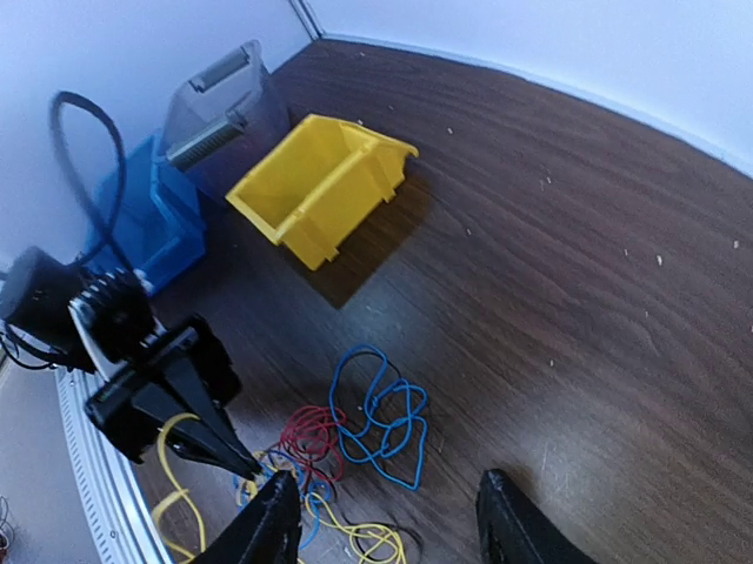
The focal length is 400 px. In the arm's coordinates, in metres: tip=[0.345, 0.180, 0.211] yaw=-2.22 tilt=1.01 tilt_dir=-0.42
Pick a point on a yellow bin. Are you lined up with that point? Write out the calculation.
Yellow bin: pixel (322, 188)
Where the gripper would land, going straight down: (485, 492)
Gap right in the picture: about -0.105 m
Gap up in the picture: about 0.261 m
Picture right, in the arm's axes = (cos(yaw), sin(yaw)) = (cos(-2.22), sin(-2.22)) = (-0.605, -0.797)
Picture up, in the arm's axes = (-sin(yaw), cos(yaw)) = (0.797, -0.605)
Move = gap right * picture right + gap up * picture up = -0.105 * (-0.605, -0.797) + 0.261 * (0.797, -0.605) = (0.272, -0.074) m
New position = tip + move = (0.345, 0.180) + (0.272, -0.074) = (0.617, 0.106) m
Distance to move = sqrt(0.272^2 + (-0.074)^2) = 0.282 m
Lined up (within 0.02 m)? 0.282 >= 0.02, so no
